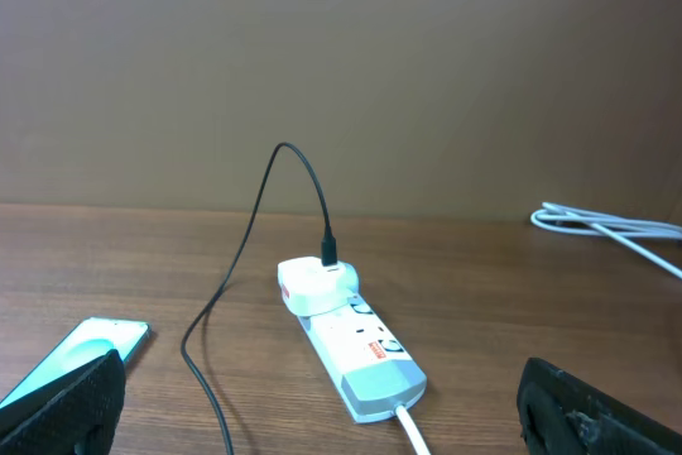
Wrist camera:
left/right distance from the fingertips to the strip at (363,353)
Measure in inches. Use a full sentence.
Lining my fingers up with the strip at (363,353) takes a sideways move of 1.3 inches to the right.

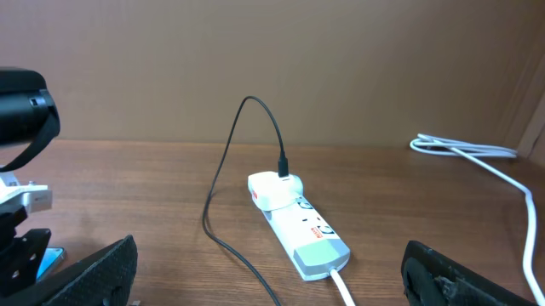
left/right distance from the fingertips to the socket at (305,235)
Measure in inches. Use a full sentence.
Lining my fingers up with the socket at (305,235) takes a sideways move of 1.6 inches to the right.

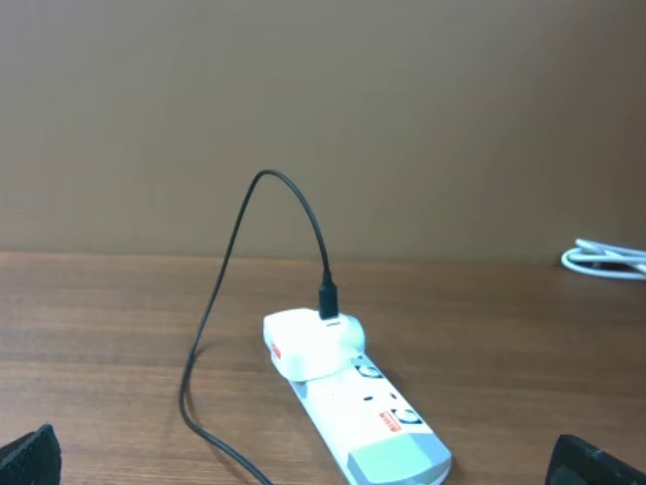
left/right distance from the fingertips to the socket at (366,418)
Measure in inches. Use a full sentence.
Lining my fingers up with the socket at (366,418) takes a sideways move of 1.6 inches to the right.

